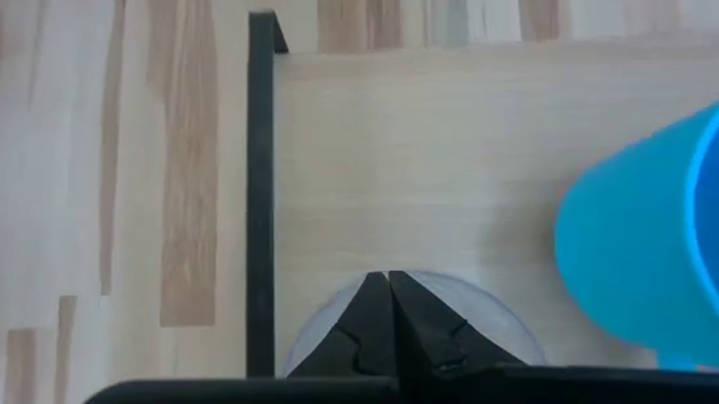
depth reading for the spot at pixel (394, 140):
8 inches
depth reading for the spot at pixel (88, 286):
13 inches
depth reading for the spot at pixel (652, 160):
5 inches
